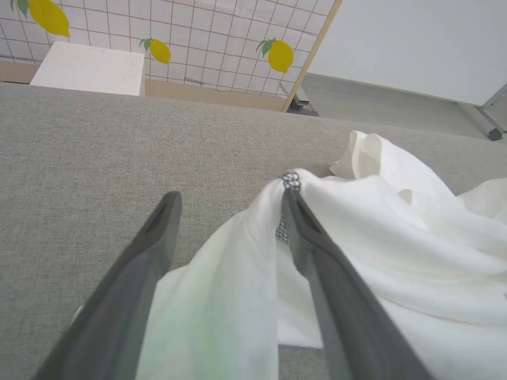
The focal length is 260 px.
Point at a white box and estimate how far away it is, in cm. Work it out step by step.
Position in the image: (89, 68)
Edge pixels: (41, 63), (143, 74)
Size in pixels = sqrt((143 - 41)**2 + (74 - 63)**2) = 103 px
Actual size ~ 22.4 cm
Distance from the camera = focal length * actual size / size in pixels = 260 * 22.4 / 103 = 56.5 cm
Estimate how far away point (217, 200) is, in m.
0.185
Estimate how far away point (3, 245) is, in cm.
13.4
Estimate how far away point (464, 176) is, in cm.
30.8
